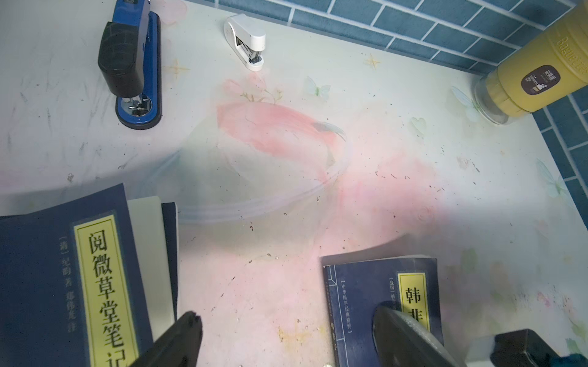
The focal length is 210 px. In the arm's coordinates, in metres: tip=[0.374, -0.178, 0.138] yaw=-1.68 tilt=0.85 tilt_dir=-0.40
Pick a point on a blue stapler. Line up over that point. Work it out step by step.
Blue stapler: at (129, 54)
Going straight down, the gripper lands at: (249, 291)
Offset right in the picture ≈ -0.122 m
Offset up in the picture ≈ 0.186 m
Picture right, in the arm's axes = (cos(yaw), sin(yaw)) = (cos(-1.68), sin(-1.68)) = (-0.109, -0.994)
Picture up, in the arm's axes = (-sin(yaw), cos(yaw)) = (0.994, -0.109)
Move = offset right * picture right + offset up * picture up = -0.122 * (-0.109, -0.994) + 0.186 * (0.994, -0.109) = (0.198, 0.101) m
New position = tip + move = (0.374, -0.178) + (0.198, 0.101) = (0.572, -0.077) m
Distance to move = sqrt(0.198^2 + 0.101^2) = 0.222 m
Lined up to begin with (within 0.02 m)? 0.222 >= 0.02, so no
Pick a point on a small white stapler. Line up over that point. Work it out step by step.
Small white stapler: at (243, 35)
Going straight down, the gripper lands at: (249, 291)
Offset right in the picture ≈ -0.028 m
Offset up in the picture ≈ 0.279 m
Picture right, in the arm's axes = (cos(yaw), sin(yaw)) = (cos(-1.68), sin(-1.68)) = (-0.109, -0.994)
Picture up, in the arm's axes = (-sin(yaw), cos(yaw)) = (0.994, -0.109)
Move = offset right * picture right + offset up * picture up = -0.028 * (-0.109, -0.994) + 0.279 * (0.994, -0.109) = (0.280, -0.003) m
New position = tip + move = (0.374, -0.178) + (0.280, -0.003) = (0.654, -0.181) m
Distance to move = sqrt(0.280^2 + (-0.003)^2) = 0.280 m
Lined up to begin with (within 0.02 m)? 0.280 >= 0.02, so no
